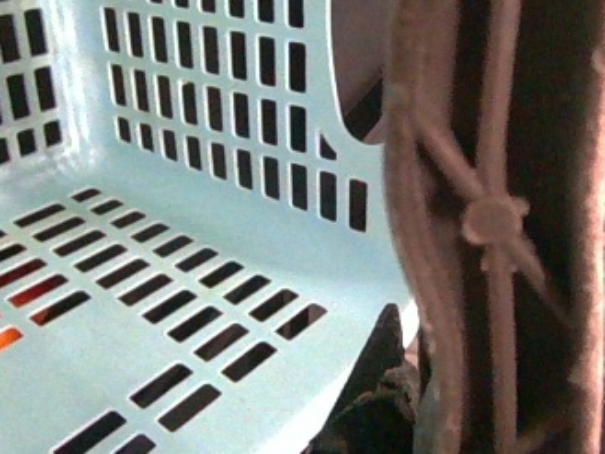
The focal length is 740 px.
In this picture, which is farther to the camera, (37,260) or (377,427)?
(37,260)

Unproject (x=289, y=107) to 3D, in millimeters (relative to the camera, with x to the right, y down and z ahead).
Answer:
(-5, -50, 308)

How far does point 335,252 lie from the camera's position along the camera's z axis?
1.037ft

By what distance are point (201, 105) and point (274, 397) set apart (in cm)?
14.3

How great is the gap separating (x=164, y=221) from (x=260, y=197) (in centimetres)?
5.0

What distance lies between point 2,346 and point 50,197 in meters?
0.100

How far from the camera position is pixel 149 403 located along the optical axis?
0.264 metres

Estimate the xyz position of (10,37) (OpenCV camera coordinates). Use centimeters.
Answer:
(-13.0, -8.5, 33.9)

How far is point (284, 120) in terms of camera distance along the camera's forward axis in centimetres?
31.4

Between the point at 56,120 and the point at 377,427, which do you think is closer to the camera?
the point at 377,427

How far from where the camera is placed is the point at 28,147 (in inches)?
14.51

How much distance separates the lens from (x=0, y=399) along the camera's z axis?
266 millimetres

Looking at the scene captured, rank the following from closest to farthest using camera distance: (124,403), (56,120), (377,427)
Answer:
(377,427), (124,403), (56,120)

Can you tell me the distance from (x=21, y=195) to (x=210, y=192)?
0.091m

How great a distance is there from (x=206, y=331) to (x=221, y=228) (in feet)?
0.224

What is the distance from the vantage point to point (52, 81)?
361 millimetres

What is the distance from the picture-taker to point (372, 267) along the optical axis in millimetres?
305

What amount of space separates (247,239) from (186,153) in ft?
0.171

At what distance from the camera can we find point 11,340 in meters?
0.291

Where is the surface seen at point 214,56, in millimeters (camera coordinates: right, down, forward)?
(-38, -75, 321)

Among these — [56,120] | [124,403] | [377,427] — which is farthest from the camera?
[56,120]

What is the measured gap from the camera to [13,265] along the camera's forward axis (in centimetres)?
32.8

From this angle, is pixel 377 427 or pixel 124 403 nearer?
pixel 377 427
